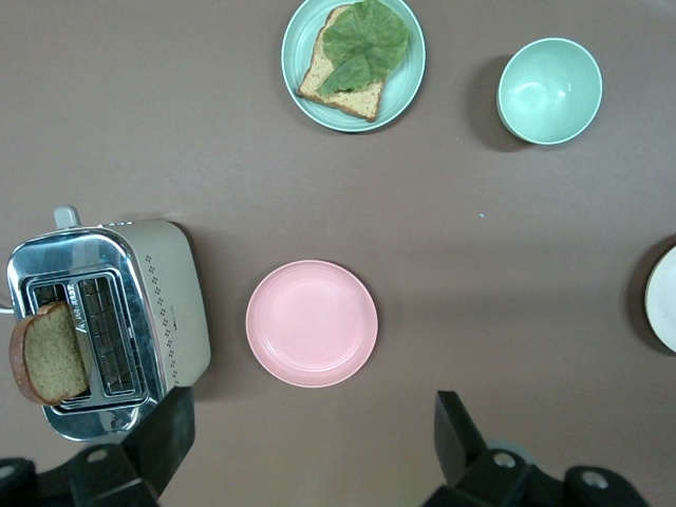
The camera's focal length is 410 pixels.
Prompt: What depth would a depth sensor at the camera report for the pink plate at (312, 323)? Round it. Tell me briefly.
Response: Estimated at 25 inches.

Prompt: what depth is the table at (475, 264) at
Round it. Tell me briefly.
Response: I'd say 24 inches.

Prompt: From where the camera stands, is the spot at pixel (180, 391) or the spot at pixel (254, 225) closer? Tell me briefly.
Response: The spot at pixel (180, 391), it seems.

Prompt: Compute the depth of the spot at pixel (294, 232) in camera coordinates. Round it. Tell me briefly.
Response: The depth is 25 inches.

